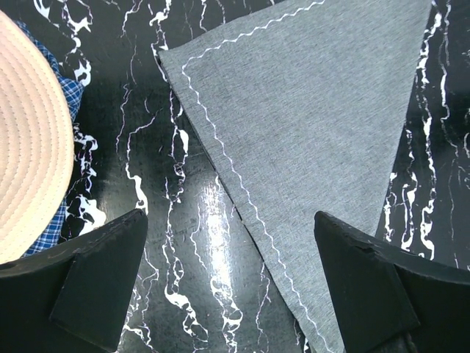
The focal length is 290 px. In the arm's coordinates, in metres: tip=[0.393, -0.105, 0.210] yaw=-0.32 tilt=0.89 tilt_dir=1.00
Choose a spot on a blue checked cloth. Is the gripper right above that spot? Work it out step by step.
Blue checked cloth: at (72, 88)
Where the gripper would land: (185, 193)
Gap right in the picture: about -0.098 m
Gap up in the picture: about 0.086 m
Picture right, in the arm's axes = (cos(yaw), sin(yaw)) = (cos(-0.32), sin(-0.32)) = (0.949, -0.315)
Picture up, in the arm's axes = (-sin(yaw), cos(yaw)) = (0.315, 0.949)
Move = gap right * picture right + gap up * picture up = -0.098 * (0.949, -0.315) + 0.086 * (0.315, 0.949) = (-0.066, 0.112) m
Target = tip + move = (0.393, -0.105) + (-0.066, 0.112) = (0.327, 0.007) m
Length of the move = sqrt((-0.066)^2 + 0.112^2) = 0.130 m
Lined up (within 0.02 m)? 0.130 >= 0.02, so no
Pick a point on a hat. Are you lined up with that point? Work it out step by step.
Hat: at (37, 135)
Where the gripper would land: (185, 193)
Gap right in the picture: about -0.112 m
Gap up in the picture: about 0.046 m
Picture right, in the arm's axes = (cos(yaw), sin(yaw)) = (cos(-0.32), sin(-0.32)) = (0.949, -0.315)
Picture up, in the arm's axes = (-sin(yaw), cos(yaw)) = (0.315, 0.949)
Move = gap right * picture right + gap up * picture up = -0.112 * (0.949, -0.315) + 0.046 * (0.315, 0.949) = (-0.092, 0.079) m
Target = tip + move = (0.393, -0.105) + (-0.092, 0.079) = (0.301, -0.026) m
Length of the move = sqrt((-0.092)^2 + 0.079^2) = 0.121 m
Lined up (within 0.02 m)? 0.121 >= 0.02, so no
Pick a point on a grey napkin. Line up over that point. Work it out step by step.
Grey napkin: at (292, 92)
Where the gripper would land: (185, 193)
Gap right in the picture: about 0.134 m
Gap up in the picture: about 0.130 m
Picture right, in the arm's axes = (cos(yaw), sin(yaw)) = (cos(-0.32), sin(-0.32)) = (0.949, -0.315)
Picture up, in the arm's axes = (-sin(yaw), cos(yaw)) = (0.315, 0.949)
Move = gap right * picture right + gap up * picture up = 0.134 * (0.949, -0.315) + 0.130 * (0.315, 0.949) = (0.168, 0.081) m
Target = tip + move = (0.393, -0.105) + (0.168, 0.081) = (0.561, -0.024) m
Length of the move = sqrt(0.168^2 + 0.081^2) = 0.187 m
Already lined up (within 0.02 m)? 0.187 >= 0.02, so no
